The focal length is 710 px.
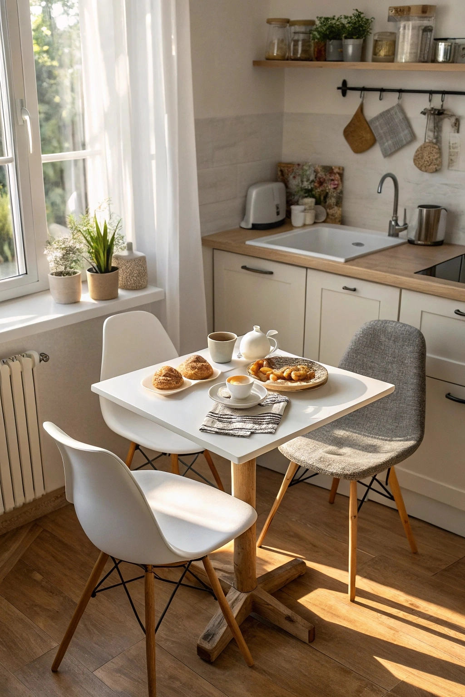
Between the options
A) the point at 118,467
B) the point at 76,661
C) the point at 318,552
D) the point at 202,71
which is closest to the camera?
the point at 118,467

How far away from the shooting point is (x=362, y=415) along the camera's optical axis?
262 cm

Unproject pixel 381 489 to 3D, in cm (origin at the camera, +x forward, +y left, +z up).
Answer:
(296, -62, -59)

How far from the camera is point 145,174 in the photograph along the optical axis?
9.68 ft

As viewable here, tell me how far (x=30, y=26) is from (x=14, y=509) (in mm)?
1820

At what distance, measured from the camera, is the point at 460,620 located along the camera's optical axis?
2.30 meters

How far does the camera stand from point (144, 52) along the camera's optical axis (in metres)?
2.79

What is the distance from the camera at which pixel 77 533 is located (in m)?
2.75

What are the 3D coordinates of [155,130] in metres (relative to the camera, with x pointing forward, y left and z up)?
(2.86, 0.31, 0.88)

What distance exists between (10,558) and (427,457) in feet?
5.33

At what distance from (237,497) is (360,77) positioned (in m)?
2.09

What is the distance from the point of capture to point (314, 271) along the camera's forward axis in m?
2.93

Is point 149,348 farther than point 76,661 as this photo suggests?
Yes

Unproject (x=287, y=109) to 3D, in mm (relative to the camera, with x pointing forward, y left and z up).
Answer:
(3562, -278, 1208)

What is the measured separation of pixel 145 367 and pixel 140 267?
0.62m

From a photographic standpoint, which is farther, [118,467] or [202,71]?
[202,71]

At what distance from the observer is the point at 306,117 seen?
3.50 m

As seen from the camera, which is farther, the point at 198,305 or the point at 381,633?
the point at 198,305

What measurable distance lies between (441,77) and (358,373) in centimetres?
135

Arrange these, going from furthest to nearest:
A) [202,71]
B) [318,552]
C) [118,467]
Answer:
[202,71] → [318,552] → [118,467]

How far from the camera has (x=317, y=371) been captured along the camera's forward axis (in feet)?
7.15

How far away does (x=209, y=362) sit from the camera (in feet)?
7.55

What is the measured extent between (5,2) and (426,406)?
2.13 meters
